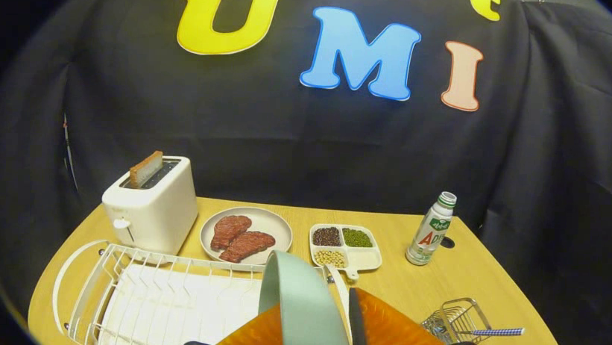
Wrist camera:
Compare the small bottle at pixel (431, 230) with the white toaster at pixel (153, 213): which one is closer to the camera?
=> white toaster
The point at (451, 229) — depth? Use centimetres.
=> 62.0
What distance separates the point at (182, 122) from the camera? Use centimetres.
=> 62.9
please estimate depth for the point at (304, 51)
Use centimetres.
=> 62.0
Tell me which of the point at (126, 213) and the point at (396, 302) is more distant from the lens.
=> point at (396, 302)
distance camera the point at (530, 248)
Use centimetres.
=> 57.4
